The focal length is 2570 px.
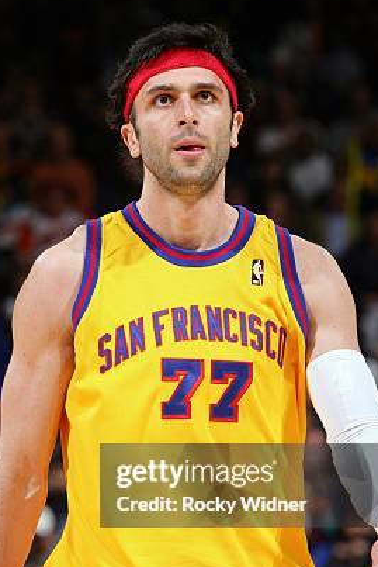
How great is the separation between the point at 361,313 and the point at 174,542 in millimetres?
12574

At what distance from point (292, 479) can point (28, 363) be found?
722 millimetres

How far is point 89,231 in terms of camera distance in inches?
263

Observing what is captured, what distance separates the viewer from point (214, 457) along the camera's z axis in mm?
6211

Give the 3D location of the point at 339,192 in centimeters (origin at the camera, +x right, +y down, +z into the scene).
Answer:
(118, -72, 2023)

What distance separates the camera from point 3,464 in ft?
21.0

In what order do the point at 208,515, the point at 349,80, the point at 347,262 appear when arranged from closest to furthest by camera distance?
the point at 208,515 → the point at 347,262 → the point at 349,80

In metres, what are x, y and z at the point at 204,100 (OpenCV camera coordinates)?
(0.04, -0.47, 6.59)

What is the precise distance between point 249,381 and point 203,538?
1.32 feet

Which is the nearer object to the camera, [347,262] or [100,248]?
[100,248]

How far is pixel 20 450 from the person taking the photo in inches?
252

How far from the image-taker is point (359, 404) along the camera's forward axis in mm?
6241

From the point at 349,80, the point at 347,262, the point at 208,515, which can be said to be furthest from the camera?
the point at 349,80

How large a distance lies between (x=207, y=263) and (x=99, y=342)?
15.6 inches

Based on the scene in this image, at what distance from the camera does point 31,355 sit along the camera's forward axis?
6383 mm

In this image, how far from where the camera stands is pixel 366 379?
6.30 meters

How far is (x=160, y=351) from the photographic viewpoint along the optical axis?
6.27 meters

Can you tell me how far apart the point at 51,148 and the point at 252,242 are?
13.6 m

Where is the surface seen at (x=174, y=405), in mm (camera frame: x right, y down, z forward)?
(-34, 295, 6196)

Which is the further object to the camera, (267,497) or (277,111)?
(277,111)

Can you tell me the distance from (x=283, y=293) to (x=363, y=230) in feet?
44.0

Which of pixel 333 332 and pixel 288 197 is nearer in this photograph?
pixel 333 332

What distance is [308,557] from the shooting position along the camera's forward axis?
6.48m
